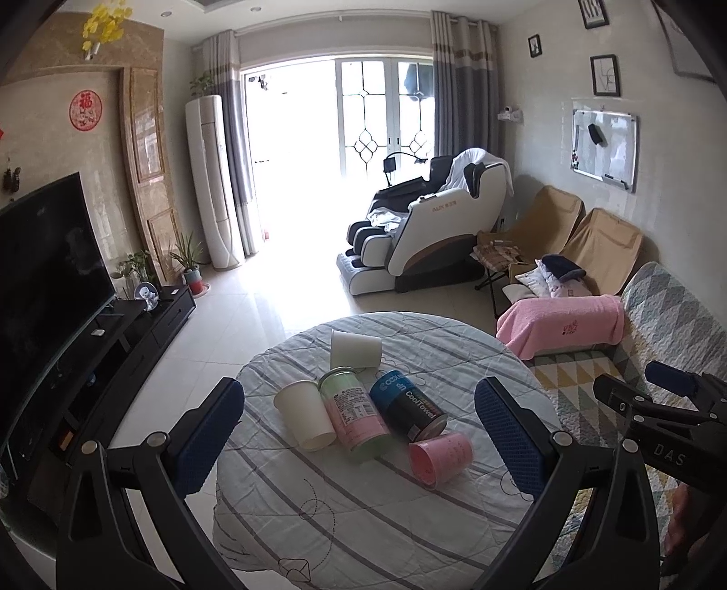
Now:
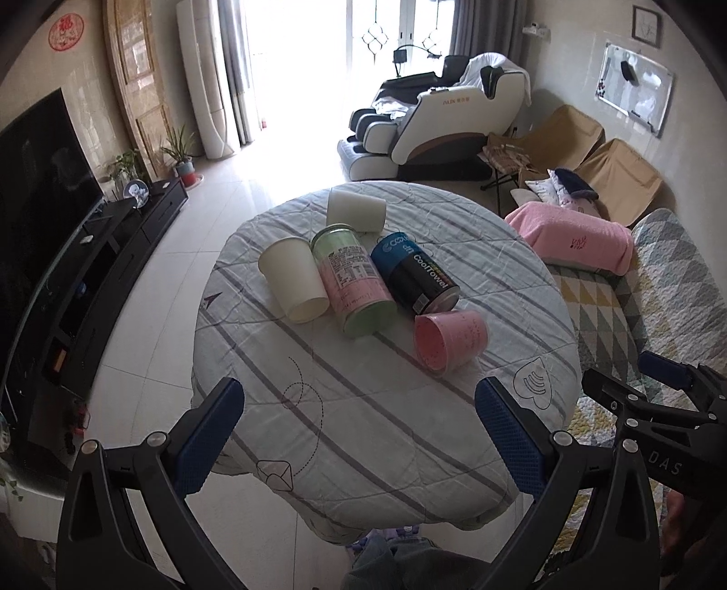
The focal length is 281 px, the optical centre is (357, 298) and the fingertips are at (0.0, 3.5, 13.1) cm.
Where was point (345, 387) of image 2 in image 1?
[353, 502]
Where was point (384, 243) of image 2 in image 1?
[381, 383]
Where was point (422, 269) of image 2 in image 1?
[413, 404]
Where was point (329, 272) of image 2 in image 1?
[335, 411]
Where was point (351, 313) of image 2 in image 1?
[355, 446]
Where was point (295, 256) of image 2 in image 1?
[306, 398]
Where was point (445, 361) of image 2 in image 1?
[435, 478]
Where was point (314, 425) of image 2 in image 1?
[327, 532]
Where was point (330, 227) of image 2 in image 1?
[334, 370]
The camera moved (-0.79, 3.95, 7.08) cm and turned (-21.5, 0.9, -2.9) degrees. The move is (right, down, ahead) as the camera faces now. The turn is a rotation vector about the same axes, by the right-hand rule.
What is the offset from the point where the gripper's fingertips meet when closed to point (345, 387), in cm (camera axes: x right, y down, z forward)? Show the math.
Same point in image 1: (353, 502)
Lens distortion: too large to triangulate
Estimated depth ~ 29.2 cm
Right of the camera ~ -1.2 cm
Down from the camera ~ 9.6 cm
From the fingertips = (right, down, depth) - fingertips = (-1.2, 9.6, 29.2) - (0.0, 3.5, 13.1) = (-1.2, 6.1, 16.1) cm
Between the fingers? no
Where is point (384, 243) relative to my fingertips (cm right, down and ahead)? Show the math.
Same point in image 1: (381, 383)
Lens distortion: too large to triangulate
Estimated depth ~ 34.6 cm
Right of the camera = (x - centre x) * depth / focal length = (384 - 357) * 34.6 / 281 = 3.3 cm
Down from the camera = (y - centre y) * depth / focal length = (243 - 298) * 34.6 / 281 = -6.8 cm
From the fingertips = (right, down, depth) - fingertips = (3.3, -6.8, 34.6) - (0.0, 3.5, 13.1) = (3.3, -10.3, 21.5) cm
Between the fingers? no
